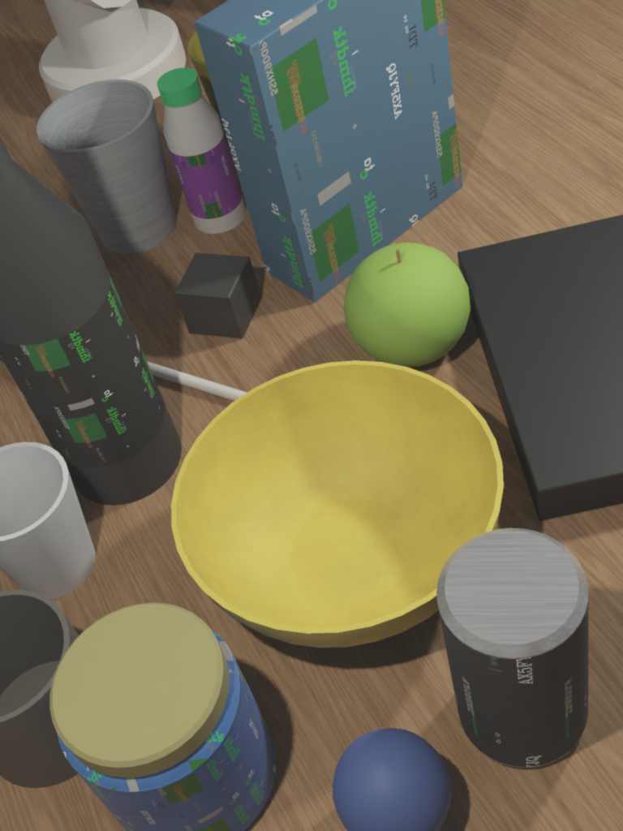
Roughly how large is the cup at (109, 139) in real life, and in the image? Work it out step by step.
Actual span ≈ 13.0 cm
Edges: (78, 87), (168, 236)
Apparent span = √((168 − 78)² + (236 − 87)²) = 174 px
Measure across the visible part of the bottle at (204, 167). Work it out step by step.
Actual span ≈ 13.1 cm
Edges: (172, 70), (226, 231)
Apparent span = √((226 − 172)² + (231 − 70)²) = 170 px
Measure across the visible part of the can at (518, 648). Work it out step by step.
Actual span ≈ 6.3 cm
Edges: (446, 648), (587, 648)
Apparent span = 587 − 446 = 141 px
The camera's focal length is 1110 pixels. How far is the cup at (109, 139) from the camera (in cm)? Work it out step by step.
Distance = focal length × actual span / apparent span = 1110 × 13.0 / 174 = 82.9 cm
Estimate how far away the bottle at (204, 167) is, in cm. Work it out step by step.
Distance = focal length × actual span / apparent span = 1110 × 13.1 / 170 = 85.5 cm
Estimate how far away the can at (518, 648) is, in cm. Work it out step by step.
Distance = focal length × actual span / apparent span = 1110 × 6.3 / 141 = 49.6 cm
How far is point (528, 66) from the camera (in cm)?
94.8
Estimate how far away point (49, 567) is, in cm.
64.9
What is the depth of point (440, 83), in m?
0.78
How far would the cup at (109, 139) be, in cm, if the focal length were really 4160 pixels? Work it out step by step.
Distance = focal length × actual span / apparent span = 4160 × 13.0 / 174 = 310.8 cm
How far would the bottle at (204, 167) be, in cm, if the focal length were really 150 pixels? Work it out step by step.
Distance = focal length × actual span / apparent span = 150 × 13.1 / 170 = 11.6 cm
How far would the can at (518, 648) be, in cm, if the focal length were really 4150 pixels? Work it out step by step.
Distance = focal length × actual span / apparent span = 4150 × 6.3 / 141 = 185.4 cm
